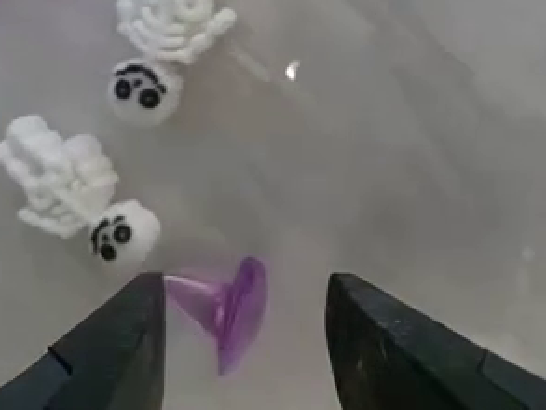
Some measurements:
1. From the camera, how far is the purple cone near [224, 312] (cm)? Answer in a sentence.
The purple cone near [224, 312] sits about 11.9 cm away.
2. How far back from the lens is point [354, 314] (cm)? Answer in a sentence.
The camera is 9.3 cm from point [354, 314].
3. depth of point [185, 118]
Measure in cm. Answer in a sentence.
It's roughly 11.0 cm from the lens.
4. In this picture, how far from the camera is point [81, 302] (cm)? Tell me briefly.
Approximately 12.3 cm.
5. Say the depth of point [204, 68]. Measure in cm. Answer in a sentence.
It's 10.8 cm away.
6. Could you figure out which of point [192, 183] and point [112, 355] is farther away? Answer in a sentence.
That's point [192, 183].
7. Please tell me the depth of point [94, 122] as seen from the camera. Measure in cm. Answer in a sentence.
Its depth is about 11.3 cm.
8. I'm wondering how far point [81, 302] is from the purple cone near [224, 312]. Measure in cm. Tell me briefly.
Looks like 3.1 cm.
